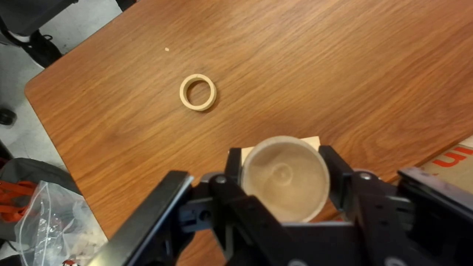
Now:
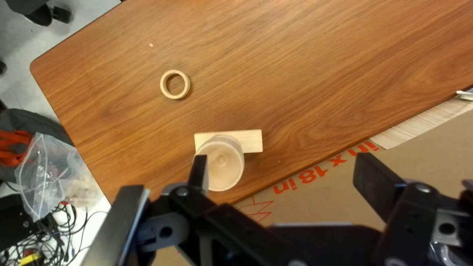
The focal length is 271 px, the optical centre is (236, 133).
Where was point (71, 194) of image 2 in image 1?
[77, 251]
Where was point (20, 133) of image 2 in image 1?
[24, 184]
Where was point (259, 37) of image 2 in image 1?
[298, 27]
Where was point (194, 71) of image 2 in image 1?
[221, 74]
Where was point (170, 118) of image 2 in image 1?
[193, 136]
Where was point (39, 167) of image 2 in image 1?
[41, 220]
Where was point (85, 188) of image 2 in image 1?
[93, 244]
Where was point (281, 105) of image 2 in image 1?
[335, 108]
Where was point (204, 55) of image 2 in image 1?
[232, 55]
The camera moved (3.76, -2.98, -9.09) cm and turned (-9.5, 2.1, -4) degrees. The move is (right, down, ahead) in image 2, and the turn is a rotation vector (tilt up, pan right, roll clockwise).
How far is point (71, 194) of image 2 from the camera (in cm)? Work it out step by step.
Match in image 1: (77, 251)
Lens distortion: small
Without the rotation = (77, 251) rotated by (9.5, -2.1, 4) degrees = (66, 192)
Disparity in x = 66 - 71 = -5 px, too small to triangulate
Depth ≈ 113.0 cm
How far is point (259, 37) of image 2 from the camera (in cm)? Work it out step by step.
Match in image 1: (298, 27)
Lens distortion: small
Without the rotation = (298, 27) rotated by (9.5, -2.1, 4) degrees = (302, -23)
Disparity in y = -23 - 37 = -60 px
Pixels from centre = -23 - 133 = -156 px
Depth = (focal length · move down - pixels from centre · move ahead) / disparity = (271 · (-2.98) - (-156) · (-9.09)) / (-60) = (-807.58 - 1418.04) / (-60) = -2225.62 / (-60) = 37.1 cm
